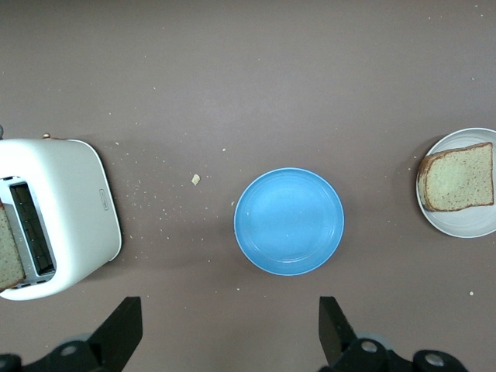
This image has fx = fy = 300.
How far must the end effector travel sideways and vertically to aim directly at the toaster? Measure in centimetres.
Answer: left: 25.2 centimetres / up: 3.0 centimetres
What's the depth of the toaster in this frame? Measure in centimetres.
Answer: 40.2 centimetres
